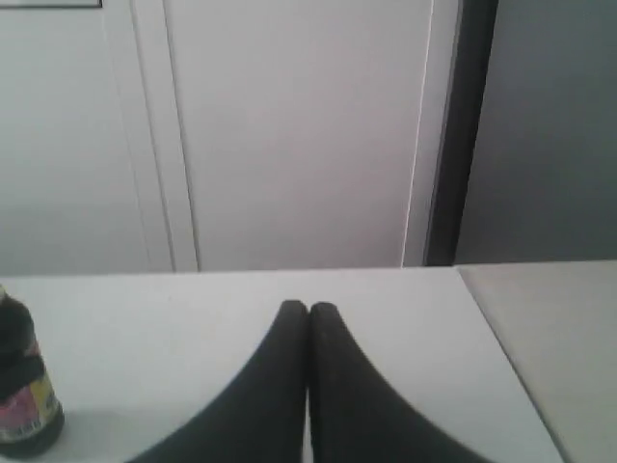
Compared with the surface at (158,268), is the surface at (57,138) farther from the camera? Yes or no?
no
